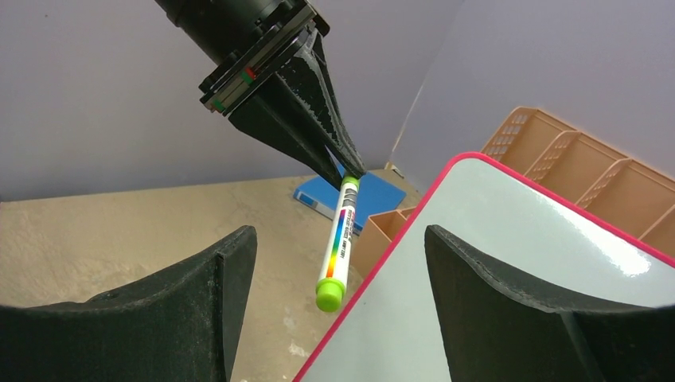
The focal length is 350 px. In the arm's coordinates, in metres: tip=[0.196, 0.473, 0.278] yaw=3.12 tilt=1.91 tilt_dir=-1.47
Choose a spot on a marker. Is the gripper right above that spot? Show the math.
Marker: pixel (331, 286)
Where the gripper would land: (339, 234)
Gap right in the image ≈ -0.003 m
Gap up in the image ≈ -0.033 m
Image right, in the arm's axes = (cos(yaw), sin(yaw)) = (cos(3.12), sin(3.12)) = (-1.000, 0.022)
Image up, in the arm's axes = (-sin(yaw), cos(yaw)) = (-0.022, -1.000)
Move = gap right * image right + gap up * image up = -0.003 * (-1.000, 0.022) + (-0.033) * (-0.022, -1.000) = (0.004, 0.033) m
New position = tip + move = (0.196, 0.473) + (0.004, 0.033) = (0.200, 0.506) m
Length of the move = sqrt(0.004^2 + 0.033^2) = 0.033 m
Lined up (within 0.02 m)? 0.033 >= 0.02, so no
